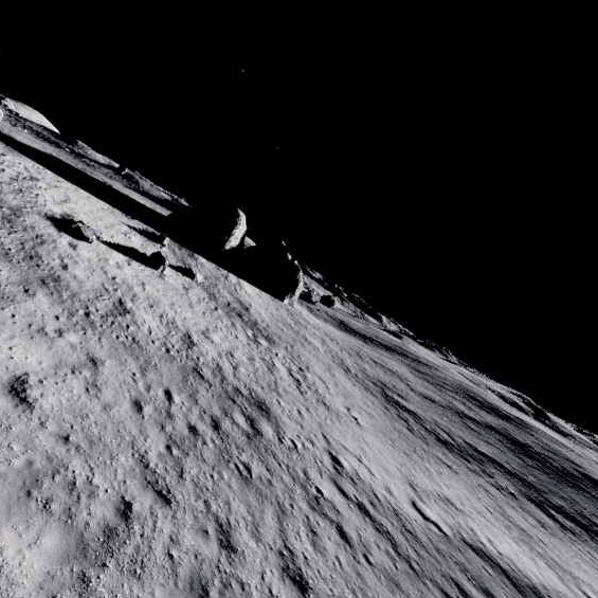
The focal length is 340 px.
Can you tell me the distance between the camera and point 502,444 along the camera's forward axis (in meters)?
38.3

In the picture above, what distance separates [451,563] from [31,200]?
91.5ft

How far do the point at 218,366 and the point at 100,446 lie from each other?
359 inches

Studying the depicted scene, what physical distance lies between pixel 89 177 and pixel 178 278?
18.5 m

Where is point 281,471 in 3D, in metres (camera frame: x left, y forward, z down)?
(0.66, 12.44, 6.53)

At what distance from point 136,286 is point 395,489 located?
708 inches

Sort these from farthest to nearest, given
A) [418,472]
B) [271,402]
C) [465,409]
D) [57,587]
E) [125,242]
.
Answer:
[465,409]
[125,242]
[418,472]
[271,402]
[57,587]

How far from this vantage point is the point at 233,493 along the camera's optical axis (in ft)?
32.7

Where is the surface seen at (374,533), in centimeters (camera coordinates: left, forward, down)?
(-280, 1210, 876)

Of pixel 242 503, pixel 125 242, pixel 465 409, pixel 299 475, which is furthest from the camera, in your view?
pixel 465 409

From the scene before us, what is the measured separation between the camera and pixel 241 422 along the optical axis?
14.0 meters

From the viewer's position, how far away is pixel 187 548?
7536mm

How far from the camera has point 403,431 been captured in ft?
86.3

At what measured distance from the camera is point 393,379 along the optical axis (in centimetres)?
4360

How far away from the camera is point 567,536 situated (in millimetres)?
22344

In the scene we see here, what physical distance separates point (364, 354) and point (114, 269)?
126 feet

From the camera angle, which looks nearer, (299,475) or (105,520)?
(105,520)

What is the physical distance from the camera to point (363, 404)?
89.4ft

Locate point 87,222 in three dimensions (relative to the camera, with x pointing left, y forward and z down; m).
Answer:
(14.17, 23.33, -5.00)

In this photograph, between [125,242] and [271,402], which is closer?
[271,402]

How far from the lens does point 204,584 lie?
7005 millimetres

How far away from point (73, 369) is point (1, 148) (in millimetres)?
22985
